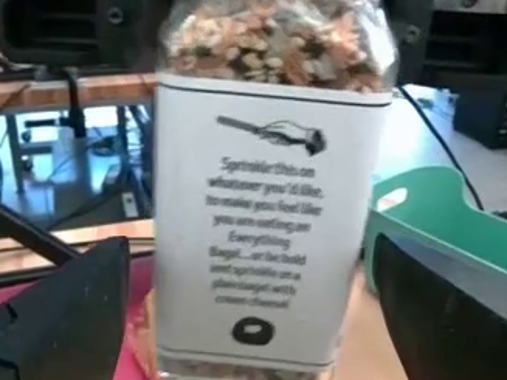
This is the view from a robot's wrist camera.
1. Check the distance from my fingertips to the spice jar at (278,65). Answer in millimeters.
~44 mm
